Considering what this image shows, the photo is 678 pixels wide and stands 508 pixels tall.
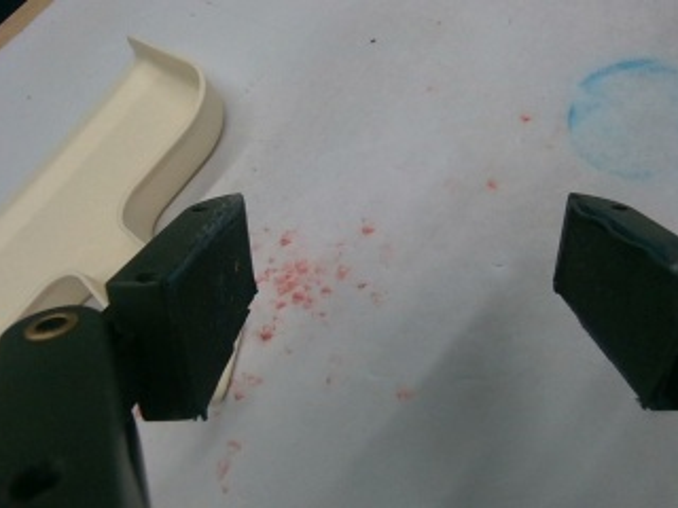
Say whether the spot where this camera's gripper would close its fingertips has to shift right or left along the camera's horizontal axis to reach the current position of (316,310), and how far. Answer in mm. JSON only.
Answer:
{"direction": "left", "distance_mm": 22}

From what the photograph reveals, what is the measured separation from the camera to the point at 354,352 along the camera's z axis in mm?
146

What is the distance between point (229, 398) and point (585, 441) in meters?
0.108

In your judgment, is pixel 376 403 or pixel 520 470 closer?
pixel 520 470

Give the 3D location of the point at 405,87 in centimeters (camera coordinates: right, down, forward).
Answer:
(2.8, -6.8, 18.6)

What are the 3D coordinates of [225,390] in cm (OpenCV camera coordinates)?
(-3.7, 4.6, 15.7)

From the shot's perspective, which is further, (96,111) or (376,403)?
(96,111)

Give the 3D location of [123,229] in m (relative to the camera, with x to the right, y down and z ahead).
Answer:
(-0.080, -0.009, 0.181)

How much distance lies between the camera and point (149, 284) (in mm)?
75

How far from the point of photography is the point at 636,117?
14.2 cm

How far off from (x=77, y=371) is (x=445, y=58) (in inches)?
6.78

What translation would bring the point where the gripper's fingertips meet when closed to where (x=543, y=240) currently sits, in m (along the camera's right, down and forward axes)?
(0.048, 0.000, 0.030)

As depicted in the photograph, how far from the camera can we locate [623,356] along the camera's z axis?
3.23 inches

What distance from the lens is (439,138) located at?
16.9cm

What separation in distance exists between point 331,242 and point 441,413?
2.78 inches

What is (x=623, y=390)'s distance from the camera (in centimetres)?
11.2

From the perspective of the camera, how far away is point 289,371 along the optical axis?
152 millimetres

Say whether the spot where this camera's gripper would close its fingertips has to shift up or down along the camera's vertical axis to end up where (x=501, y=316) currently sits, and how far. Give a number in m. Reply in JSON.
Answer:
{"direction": "down", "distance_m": 0.023}

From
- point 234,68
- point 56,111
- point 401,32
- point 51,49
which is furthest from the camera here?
point 51,49

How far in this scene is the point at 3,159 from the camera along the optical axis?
0.279 metres

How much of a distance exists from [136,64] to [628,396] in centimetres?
27.2

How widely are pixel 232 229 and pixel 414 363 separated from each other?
69 millimetres

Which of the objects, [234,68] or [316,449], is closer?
[316,449]

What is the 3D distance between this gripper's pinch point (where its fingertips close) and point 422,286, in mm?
44

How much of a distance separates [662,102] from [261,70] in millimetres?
171

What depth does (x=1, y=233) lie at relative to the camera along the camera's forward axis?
0.245 m

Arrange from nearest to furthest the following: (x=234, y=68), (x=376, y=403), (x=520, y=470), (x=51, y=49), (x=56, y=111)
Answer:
(x=520, y=470), (x=376, y=403), (x=234, y=68), (x=56, y=111), (x=51, y=49)
